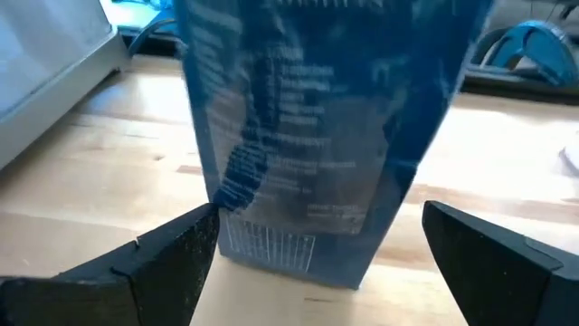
Prompt: What's the camera's distance to the box at (308,136)? Measure in mm.
Response: 76

Prompt: Which is the more faraway one, point (505,305) or point (516,189)?
Response: point (516,189)

Prompt: what is distance of point (209,138) to the camera
Measure in mm.
Response: 85

Prompt: Tell me the distance from the viewpoint to point (251,183). Measure in mm.
Response: 94

Prompt: Kindly provide the distance between the box at (308,136) and point (505,305). Measure in mm.
Response: 63

Prompt: Tell me how far into the scene point (398,240) sits, measured from the camera. Measure in mm.
Response: 165

Prompt: How far back from the lens is point (61,126)? Measure in mm.
Response: 214

Prompt: Tell me how far into the scene point (15,26) sits, measured from the camera. Measure in mm.
Response: 173

